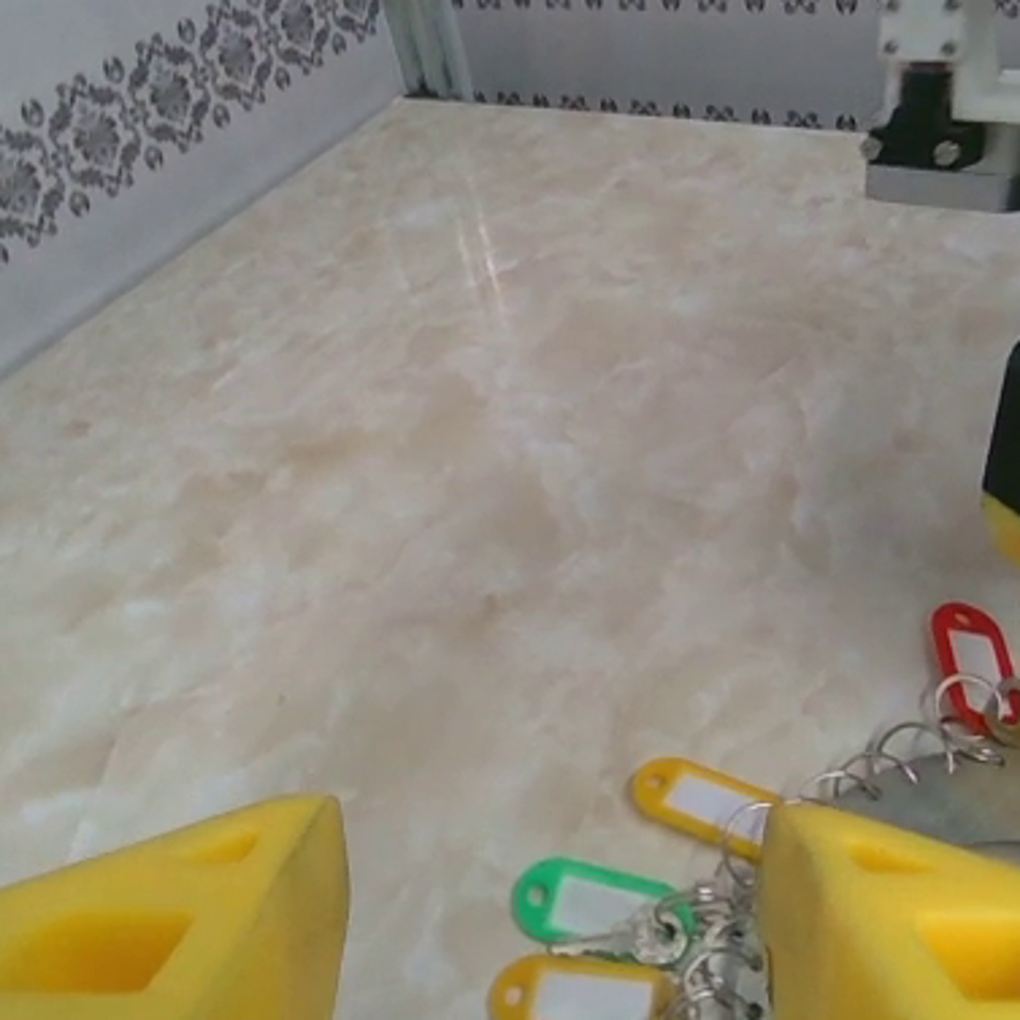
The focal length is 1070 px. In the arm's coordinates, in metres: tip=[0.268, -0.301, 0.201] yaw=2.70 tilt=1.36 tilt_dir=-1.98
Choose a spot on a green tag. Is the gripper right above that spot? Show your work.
Green tag: pixel (585, 899)
Going straight down, the gripper lands: below the image
Offset right in the image ~ -0.021 m
Offset up in the image ~ 0.101 m
Image right, in the arm's axes = (cos(yaw), sin(yaw)) = (cos(2.70), sin(2.70)) = (-0.904, 0.427)
Image up, in the arm's axes = (-sin(yaw), cos(yaw)) = (-0.427, -0.904)
Move = offset right * image right + offset up * image up = -0.021 * (-0.904, 0.427) + 0.101 * (-0.427, -0.904) = (-0.024, -0.100) m
Goal = tip + move = (0.268, -0.301) + (-0.024, -0.100) = (0.244, -0.401) m
Distance to move = sqrt((-0.024)**2 + (-0.100)**2) = 0.103 m
Lined up (within 0.02 m)? 0.103 >= 0.02, so no
